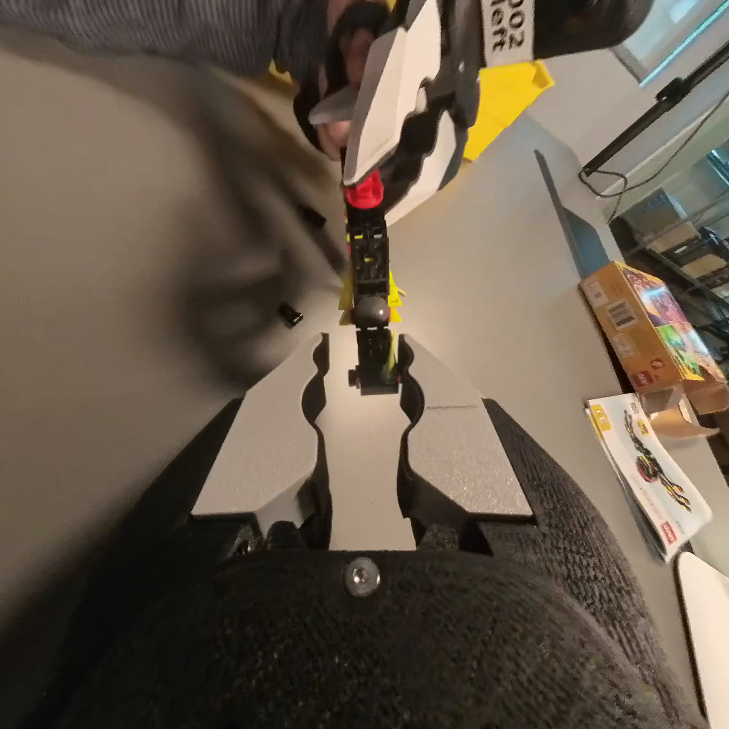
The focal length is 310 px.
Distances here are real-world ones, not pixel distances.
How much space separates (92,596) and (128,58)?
1.024 ft

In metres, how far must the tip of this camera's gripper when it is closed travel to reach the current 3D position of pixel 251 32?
0.216

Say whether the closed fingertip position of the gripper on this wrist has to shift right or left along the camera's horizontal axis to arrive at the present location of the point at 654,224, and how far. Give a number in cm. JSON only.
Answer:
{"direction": "right", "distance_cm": 263.9}

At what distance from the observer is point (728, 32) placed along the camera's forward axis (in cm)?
206.7

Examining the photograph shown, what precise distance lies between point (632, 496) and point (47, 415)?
40.2 centimetres

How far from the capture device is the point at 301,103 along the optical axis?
0.207m

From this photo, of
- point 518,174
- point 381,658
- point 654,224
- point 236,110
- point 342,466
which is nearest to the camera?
point 381,658

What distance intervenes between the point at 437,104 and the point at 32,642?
0.293 metres

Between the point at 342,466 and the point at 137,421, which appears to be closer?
the point at 137,421

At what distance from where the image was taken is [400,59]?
12.3 cm

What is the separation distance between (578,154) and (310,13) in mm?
3621

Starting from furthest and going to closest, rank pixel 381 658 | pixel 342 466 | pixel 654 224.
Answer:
pixel 654 224 → pixel 342 466 → pixel 381 658

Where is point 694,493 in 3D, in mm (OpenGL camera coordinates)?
(325, -127, -301)

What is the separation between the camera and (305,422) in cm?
8.6

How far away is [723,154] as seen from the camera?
8.247 ft

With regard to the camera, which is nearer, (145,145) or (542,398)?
(145,145)

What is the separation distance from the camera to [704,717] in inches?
8.39

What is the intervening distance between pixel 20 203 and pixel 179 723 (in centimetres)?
21.1

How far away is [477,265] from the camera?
12.18 inches

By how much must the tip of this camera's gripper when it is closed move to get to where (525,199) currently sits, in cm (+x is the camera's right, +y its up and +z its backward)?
(23.1, 22.3, -28.5)

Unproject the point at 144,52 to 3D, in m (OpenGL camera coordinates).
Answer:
(-0.151, 0.214, -0.210)

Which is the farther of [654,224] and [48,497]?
[654,224]

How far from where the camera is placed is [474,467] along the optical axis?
0.240ft

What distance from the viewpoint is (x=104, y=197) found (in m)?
0.163

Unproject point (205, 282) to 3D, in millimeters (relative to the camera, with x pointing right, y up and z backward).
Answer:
(-89, 46, -170)

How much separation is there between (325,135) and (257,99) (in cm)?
10.3

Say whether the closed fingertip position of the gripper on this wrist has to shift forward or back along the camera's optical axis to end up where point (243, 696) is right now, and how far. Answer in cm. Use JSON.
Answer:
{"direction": "back", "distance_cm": 11.4}
